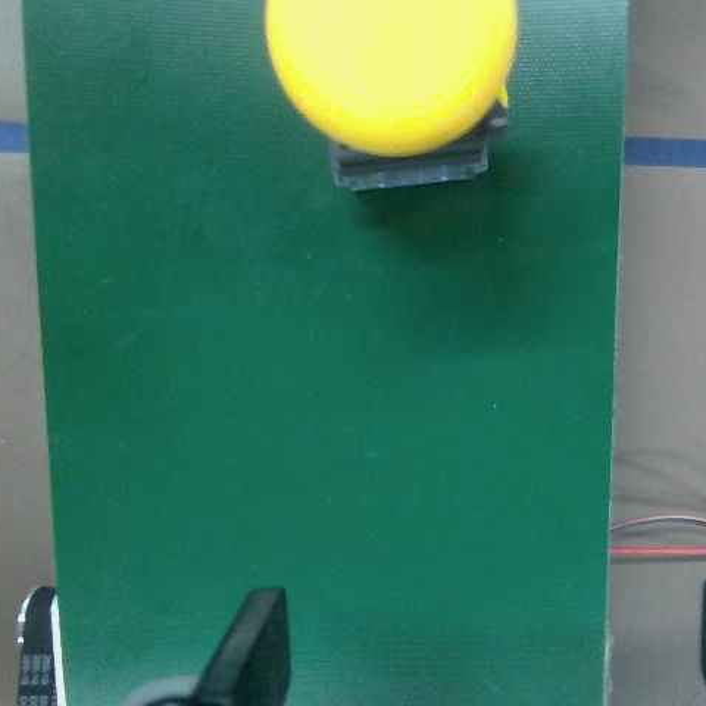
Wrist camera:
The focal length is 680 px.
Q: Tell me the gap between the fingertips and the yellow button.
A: 11.5 centimeters
